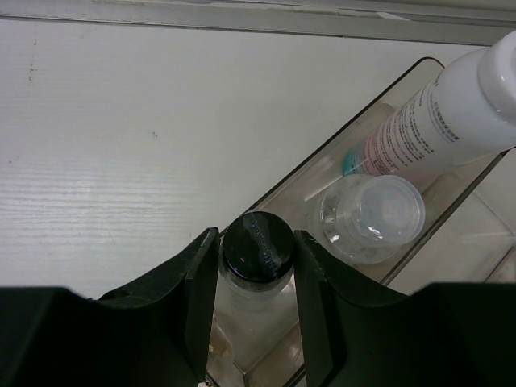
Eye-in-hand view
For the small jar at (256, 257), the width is 2.9 cm.
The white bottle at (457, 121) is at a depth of 12.8 cm.
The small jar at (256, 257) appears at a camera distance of 12.6 cm.
